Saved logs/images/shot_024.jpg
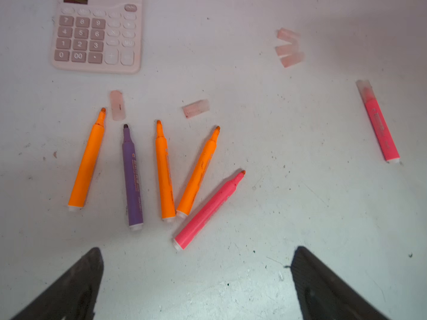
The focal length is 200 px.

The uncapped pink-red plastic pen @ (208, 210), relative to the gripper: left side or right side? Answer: Right.
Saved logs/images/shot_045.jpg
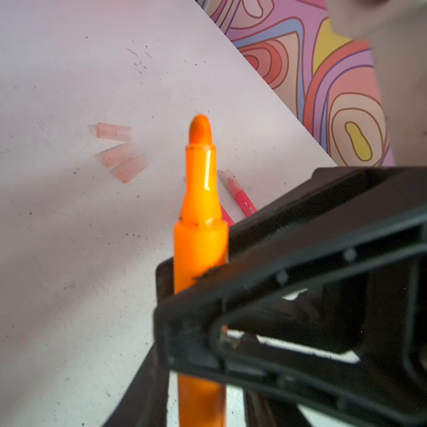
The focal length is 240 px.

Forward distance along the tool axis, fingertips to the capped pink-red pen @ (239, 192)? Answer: 23.5 cm.
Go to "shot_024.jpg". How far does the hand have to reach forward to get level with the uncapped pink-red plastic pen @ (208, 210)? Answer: 12.1 cm.
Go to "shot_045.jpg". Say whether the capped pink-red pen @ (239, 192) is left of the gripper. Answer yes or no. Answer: No.
